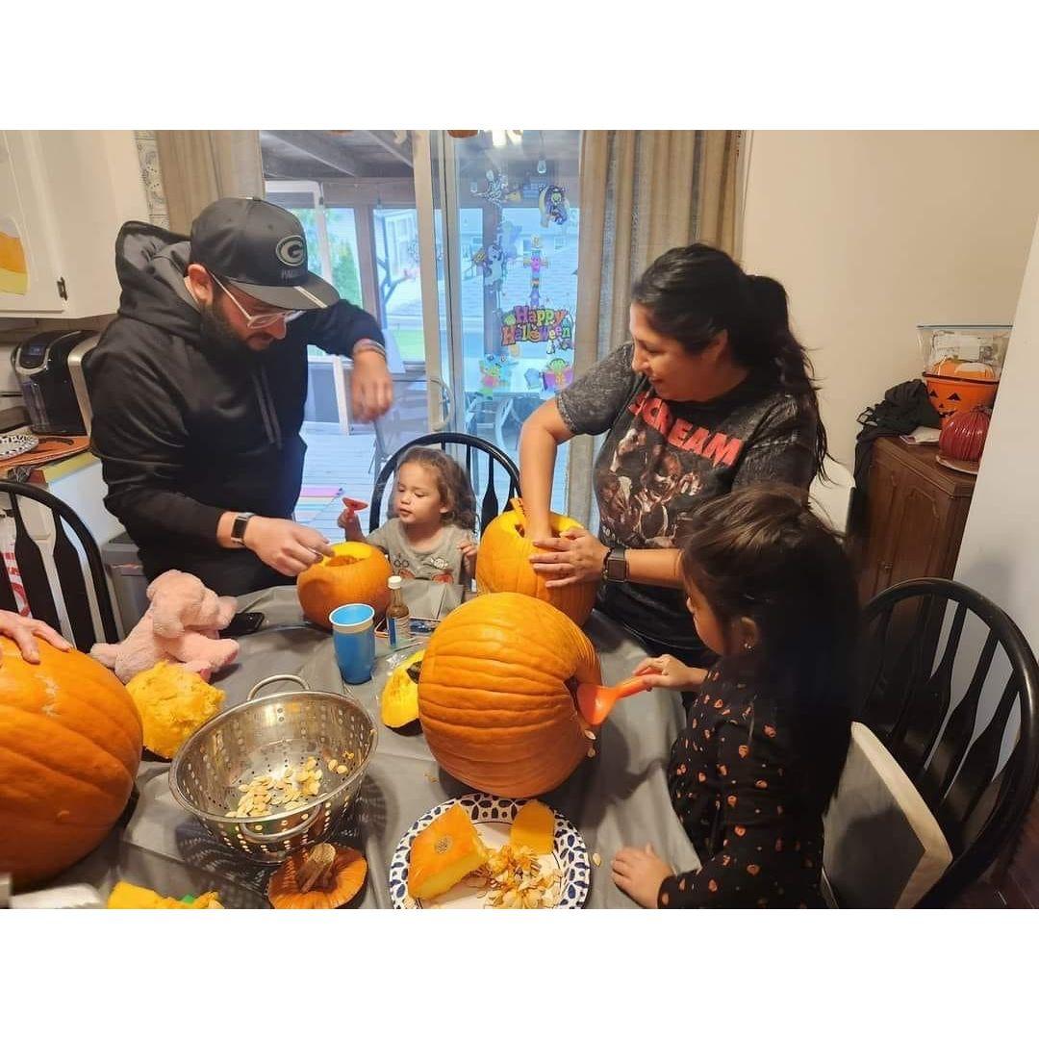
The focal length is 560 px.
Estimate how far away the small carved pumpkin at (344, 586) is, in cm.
90.6
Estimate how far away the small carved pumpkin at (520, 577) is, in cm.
84.4
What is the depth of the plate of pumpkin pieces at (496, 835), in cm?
54.3
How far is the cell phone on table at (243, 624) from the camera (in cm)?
93.7
